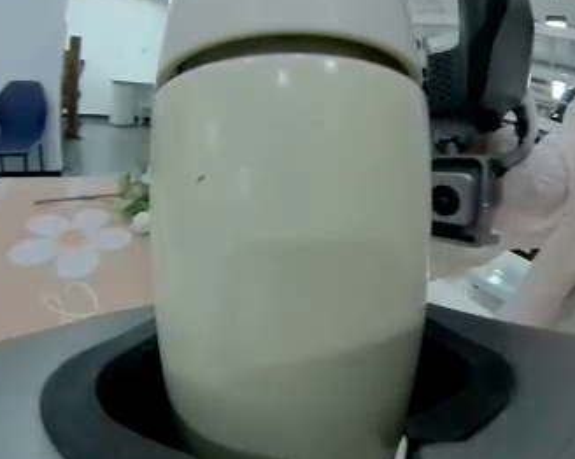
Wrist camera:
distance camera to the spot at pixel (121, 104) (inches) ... 136
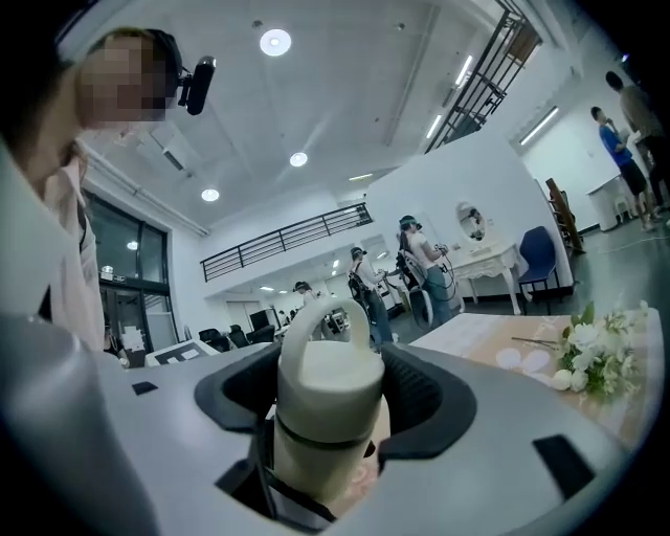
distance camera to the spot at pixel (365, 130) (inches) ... 171
